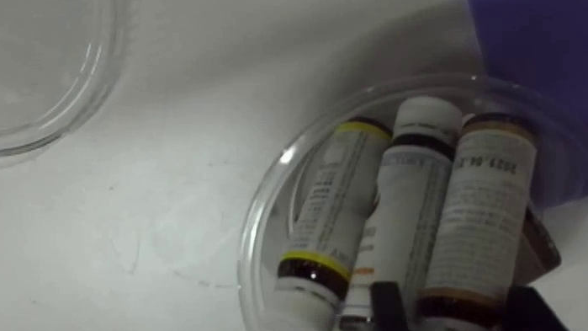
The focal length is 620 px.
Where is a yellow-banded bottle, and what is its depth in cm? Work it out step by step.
Pixel: (331, 210)
Edge pixels: (295, 222), (358, 241)
Apparent size = sqrt((358 - 295)^2 + (241 - 222)^2) = 66 px
Actual size: about 2.2 cm
Distance from the camera = focal length * actual size / apparent size = 620 * 2.2 / 66 = 20.7 cm
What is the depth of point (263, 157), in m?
0.246
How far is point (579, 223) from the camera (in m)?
0.257
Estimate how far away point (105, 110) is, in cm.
23.9
